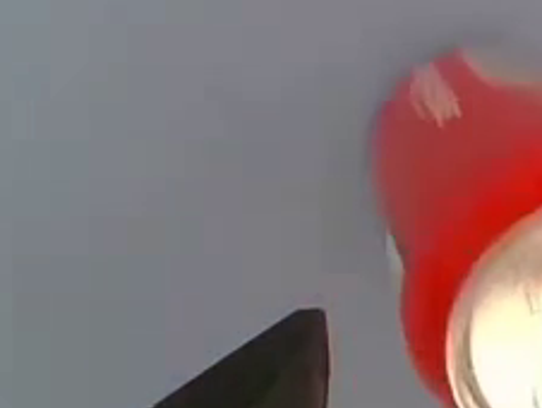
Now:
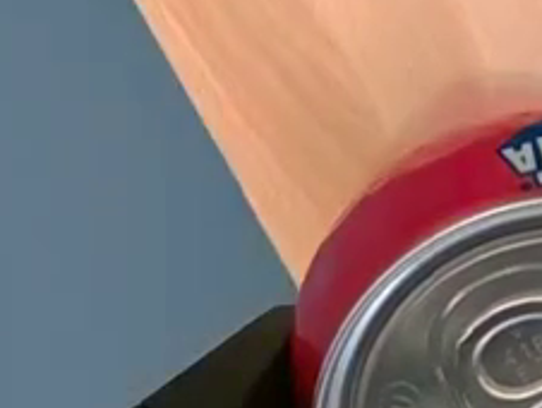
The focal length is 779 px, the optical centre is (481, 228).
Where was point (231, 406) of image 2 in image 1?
on the gripper
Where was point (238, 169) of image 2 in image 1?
out of view
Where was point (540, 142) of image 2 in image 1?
moved
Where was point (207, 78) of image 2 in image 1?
out of view
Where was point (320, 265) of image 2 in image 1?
moved
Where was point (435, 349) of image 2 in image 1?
moved
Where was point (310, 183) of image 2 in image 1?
out of view
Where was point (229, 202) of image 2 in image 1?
out of view
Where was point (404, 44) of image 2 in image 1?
out of view
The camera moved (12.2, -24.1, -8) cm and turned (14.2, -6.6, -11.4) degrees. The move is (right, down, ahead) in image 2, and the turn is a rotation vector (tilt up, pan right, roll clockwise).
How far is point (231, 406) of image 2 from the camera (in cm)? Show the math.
Same point in image 1: it moves with the camera, so can't triangulate
Depth ≈ 7.6 cm
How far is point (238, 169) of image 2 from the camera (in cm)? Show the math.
Same point in image 1: out of view, so can't triangulate
Depth ≈ 22.3 cm
